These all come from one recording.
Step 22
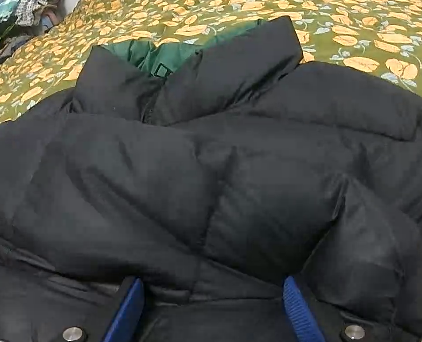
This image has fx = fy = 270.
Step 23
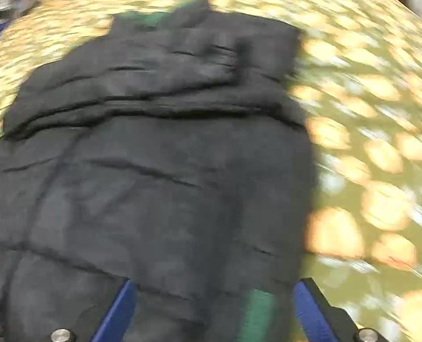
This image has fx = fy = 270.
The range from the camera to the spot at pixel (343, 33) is 0.39 m.
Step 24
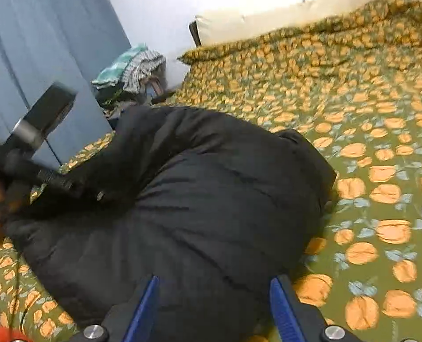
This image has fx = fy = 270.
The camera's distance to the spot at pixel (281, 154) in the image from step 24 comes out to 0.30 m.
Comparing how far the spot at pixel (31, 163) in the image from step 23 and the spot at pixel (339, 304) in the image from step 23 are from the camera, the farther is the spot at pixel (31, 163) in the image from step 23.
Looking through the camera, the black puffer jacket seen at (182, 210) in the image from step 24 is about 0.25 m away.
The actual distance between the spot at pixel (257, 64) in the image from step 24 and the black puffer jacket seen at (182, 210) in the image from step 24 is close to 1.36 m.
